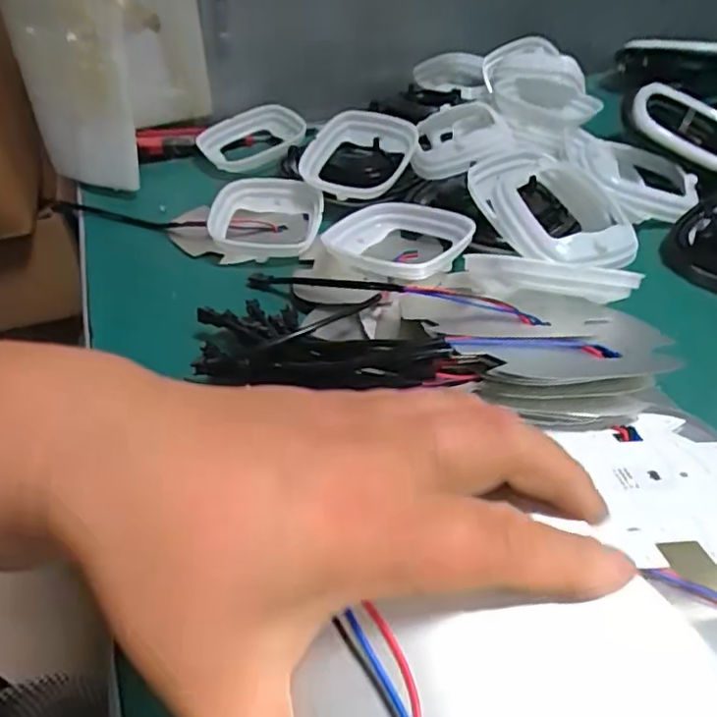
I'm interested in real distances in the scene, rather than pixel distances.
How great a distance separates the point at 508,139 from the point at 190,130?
0.34 metres

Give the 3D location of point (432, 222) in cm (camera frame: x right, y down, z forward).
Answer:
(5.8, -10.7, 48.2)

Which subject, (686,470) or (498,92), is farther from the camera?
(498,92)

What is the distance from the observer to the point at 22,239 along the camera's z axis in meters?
1.21

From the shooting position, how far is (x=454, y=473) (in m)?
0.17

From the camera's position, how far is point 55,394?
0.18m

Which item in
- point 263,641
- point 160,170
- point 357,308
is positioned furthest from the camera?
point 160,170

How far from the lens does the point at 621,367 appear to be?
12.23 inches

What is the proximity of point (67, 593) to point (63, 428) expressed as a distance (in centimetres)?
71.2

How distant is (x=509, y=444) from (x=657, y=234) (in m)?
0.39

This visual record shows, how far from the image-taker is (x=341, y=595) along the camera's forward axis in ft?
0.51

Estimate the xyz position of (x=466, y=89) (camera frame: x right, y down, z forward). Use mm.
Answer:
(117, -293, 667)

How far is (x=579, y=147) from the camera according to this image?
508 mm

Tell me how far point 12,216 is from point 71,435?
48.83 inches

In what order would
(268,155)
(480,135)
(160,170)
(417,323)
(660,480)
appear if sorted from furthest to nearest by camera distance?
1. (160,170)
2. (268,155)
3. (480,135)
4. (417,323)
5. (660,480)

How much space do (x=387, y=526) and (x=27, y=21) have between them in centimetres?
63.3

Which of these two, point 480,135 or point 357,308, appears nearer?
point 357,308

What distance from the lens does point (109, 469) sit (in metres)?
0.16

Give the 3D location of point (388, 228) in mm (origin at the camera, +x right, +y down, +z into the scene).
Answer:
(24, -106, 500)

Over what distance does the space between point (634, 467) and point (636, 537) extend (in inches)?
1.91

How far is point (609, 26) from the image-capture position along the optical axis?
887 mm

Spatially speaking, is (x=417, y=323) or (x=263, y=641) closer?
(x=263, y=641)

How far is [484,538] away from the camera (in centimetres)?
15.8
